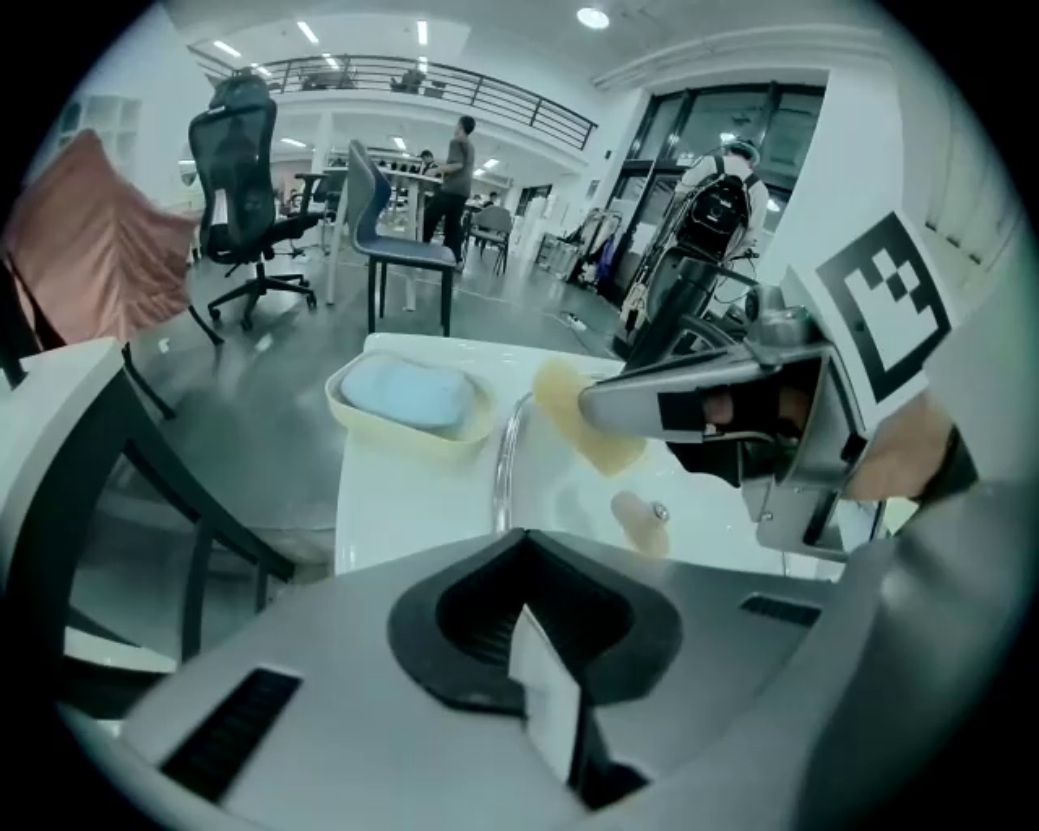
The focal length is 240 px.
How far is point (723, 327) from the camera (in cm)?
148.3
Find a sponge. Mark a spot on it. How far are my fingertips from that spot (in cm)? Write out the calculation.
Where the fingertips would meet: pixel (535, 527), depth ≈ 11.0 cm
Sponge: pixel (557, 382), depth ≈ 16.6 cm
Ahead = object depth - fingertip depth = 16.6 - 11.0 = 5.6 cm
Right of the fingertips ≈ 1.9 cm
Down from the fingertips ≈ -7.6 cm
Distance = √(ahead² + right² + down²) = √(5.6² + 1.9² + (-7.6)²) = 9.6 cm
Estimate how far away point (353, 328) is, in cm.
102.9
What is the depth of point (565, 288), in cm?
326.6
